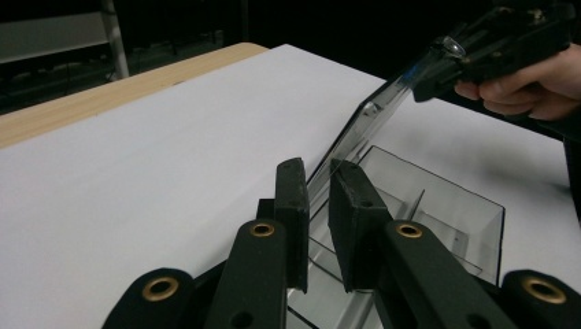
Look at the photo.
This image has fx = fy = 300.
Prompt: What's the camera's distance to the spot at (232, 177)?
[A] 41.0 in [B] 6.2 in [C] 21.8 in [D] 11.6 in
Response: D

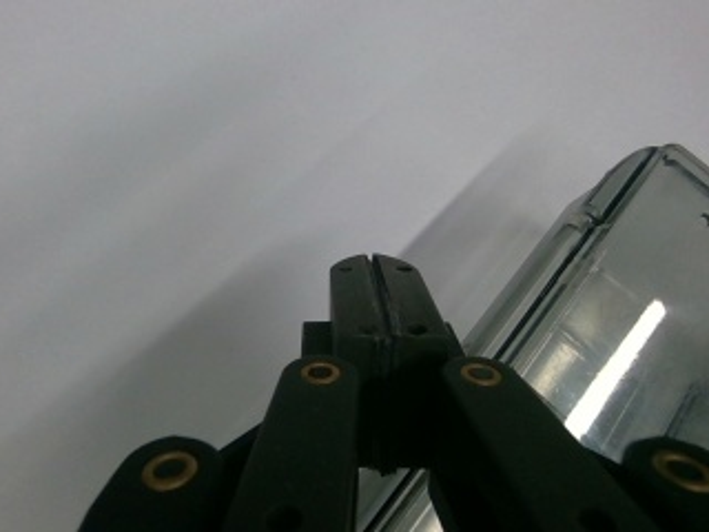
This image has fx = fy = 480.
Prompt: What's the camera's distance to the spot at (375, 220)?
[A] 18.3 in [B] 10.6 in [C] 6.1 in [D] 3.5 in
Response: C

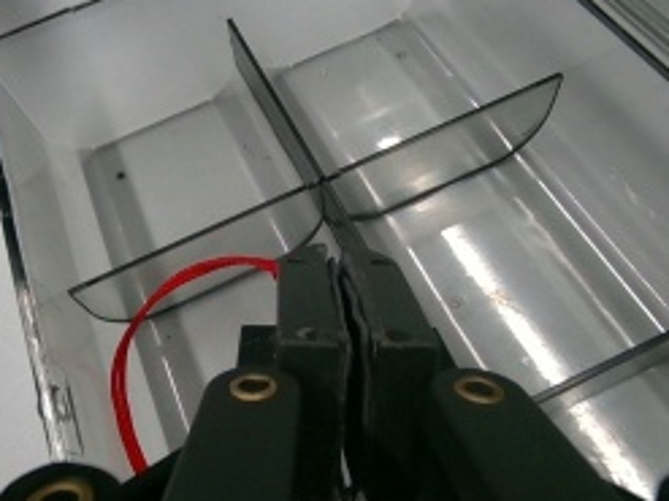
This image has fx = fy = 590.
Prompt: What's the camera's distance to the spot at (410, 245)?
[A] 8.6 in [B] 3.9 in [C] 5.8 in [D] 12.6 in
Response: C

